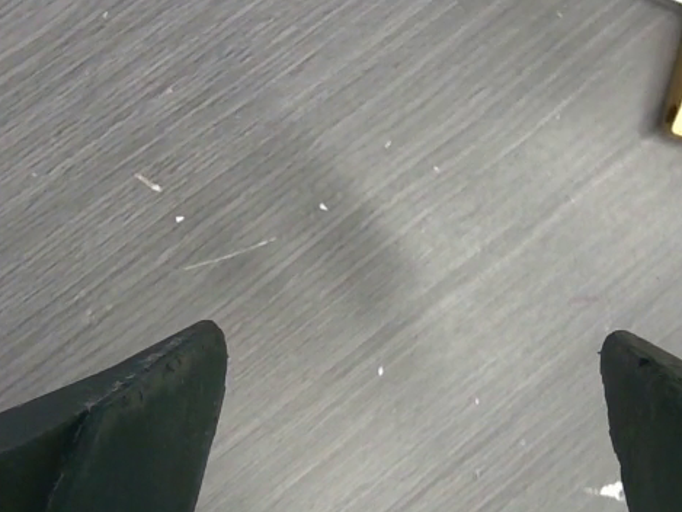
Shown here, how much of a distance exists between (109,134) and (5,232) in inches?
2.09

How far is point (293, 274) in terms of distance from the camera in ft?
0.854

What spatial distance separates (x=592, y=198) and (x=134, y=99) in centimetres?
19.2

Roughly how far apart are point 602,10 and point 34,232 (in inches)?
9.71

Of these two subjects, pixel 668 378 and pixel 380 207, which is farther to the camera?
pixel 380 207

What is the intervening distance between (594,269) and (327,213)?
0.121 m

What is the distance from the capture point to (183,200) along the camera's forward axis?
0.835 ft

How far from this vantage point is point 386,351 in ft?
0.873

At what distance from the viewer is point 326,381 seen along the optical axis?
0.266m

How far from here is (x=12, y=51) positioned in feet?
0.805

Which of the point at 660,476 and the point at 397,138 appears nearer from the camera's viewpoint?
the point at 660,476

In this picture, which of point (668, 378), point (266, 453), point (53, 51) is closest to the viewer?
point (668, 378)

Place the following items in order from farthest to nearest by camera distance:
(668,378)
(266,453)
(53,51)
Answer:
1. (266,453)
2. (53,51)
3. (668,378)

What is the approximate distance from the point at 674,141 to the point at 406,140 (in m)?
0.123

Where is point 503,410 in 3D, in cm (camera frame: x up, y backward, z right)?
(-6.9, -27.3, 7.3)

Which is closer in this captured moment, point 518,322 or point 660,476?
point 660,476

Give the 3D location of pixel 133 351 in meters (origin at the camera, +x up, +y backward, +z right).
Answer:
(-0.038, -0.259, -0.081)

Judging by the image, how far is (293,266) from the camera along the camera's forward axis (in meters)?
0.260

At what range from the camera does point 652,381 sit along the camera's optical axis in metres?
0.109

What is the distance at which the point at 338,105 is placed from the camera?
10.05 inches

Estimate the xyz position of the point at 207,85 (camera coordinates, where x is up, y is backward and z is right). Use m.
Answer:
(0.066, -0.251, -0.050)

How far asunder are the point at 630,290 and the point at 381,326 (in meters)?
0.115

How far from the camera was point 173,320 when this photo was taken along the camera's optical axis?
25.9 cm
